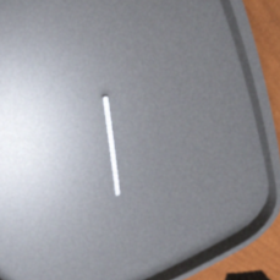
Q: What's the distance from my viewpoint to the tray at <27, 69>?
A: 17.3 centimetres.
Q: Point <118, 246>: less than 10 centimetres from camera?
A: No.
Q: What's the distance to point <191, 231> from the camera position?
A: 26.4 centimetres.
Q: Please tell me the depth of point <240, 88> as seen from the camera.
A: 21.5 centimetres.
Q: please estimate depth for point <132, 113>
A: 20.2 centimetres.
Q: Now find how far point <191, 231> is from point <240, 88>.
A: 11.1 centimetres.
